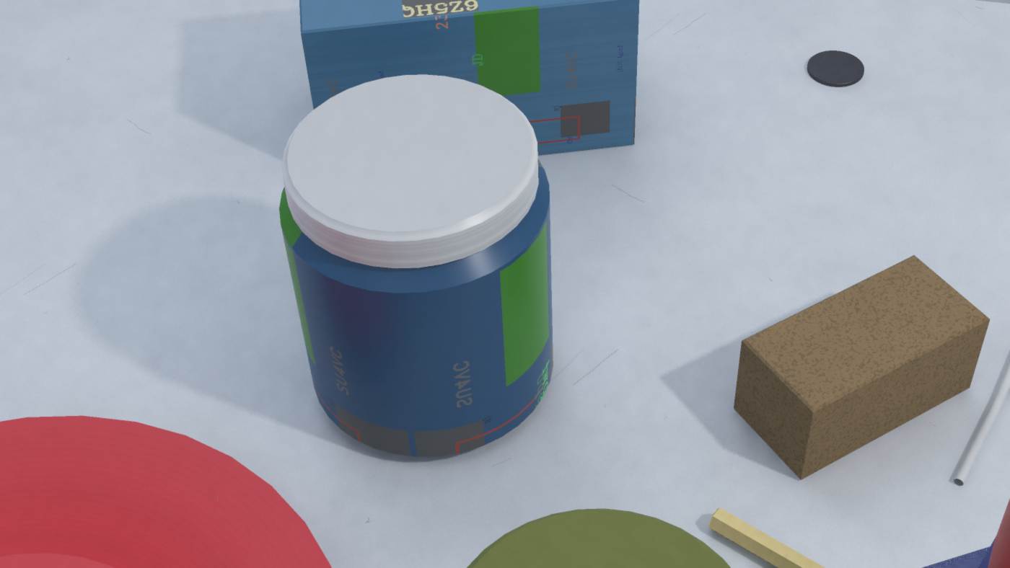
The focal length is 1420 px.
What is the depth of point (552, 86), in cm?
57.1
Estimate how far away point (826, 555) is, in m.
0.452
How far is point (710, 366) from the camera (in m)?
0.510
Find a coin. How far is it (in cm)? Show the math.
Pixel: (835, 68)
Edge pixels: (807, 68), (863, 68)
Size in the image = 863 - 807 = 56 px
Physical size ≈ 2.5 cm
Depth = focal length * physical size / size in the image = 1420 * 2.5 / 56 = 63.4 cm
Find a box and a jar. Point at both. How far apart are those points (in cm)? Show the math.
Box: pixel (858, 365), depth ≈ 45.9 cm
Jar: pixel (420, 262), depth ≈ 41.8 cm
Difference in the image plane ≈ 14.3 cm
Depth difference = 45.9 - 41.8 = 4.1 cm
Distance = sqrt(difference in the image plane^2 + depth difference^2) = sqrt(14.3^2 + 4.1^2) = 14.9 cm
